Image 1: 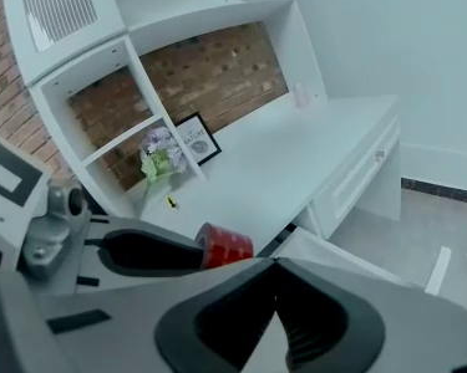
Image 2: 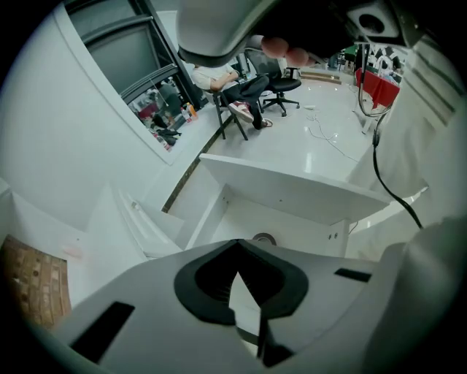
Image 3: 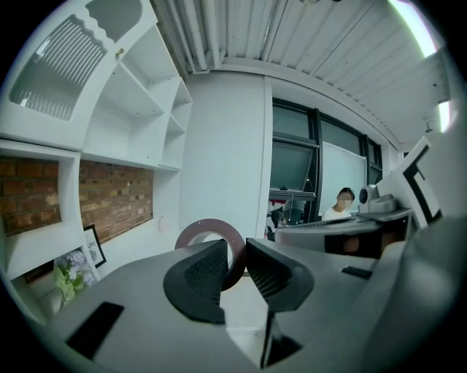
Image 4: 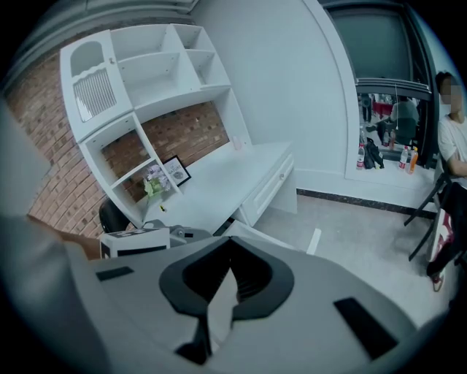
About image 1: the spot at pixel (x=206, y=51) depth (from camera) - 76.7 centimeters.
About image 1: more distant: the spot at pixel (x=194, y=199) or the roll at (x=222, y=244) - The spot at pixel (x=194, y=199).
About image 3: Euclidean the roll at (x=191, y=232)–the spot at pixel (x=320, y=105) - 236.9 centimeters.
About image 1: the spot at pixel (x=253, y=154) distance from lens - 63.2 centimeters.
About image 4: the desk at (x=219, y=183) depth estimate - 54.1 centimeters.
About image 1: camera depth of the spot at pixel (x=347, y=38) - 68.8 centimeters.
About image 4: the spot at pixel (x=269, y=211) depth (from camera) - 117.9 centimeters.
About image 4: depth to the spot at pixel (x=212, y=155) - 91.6 centimeters.
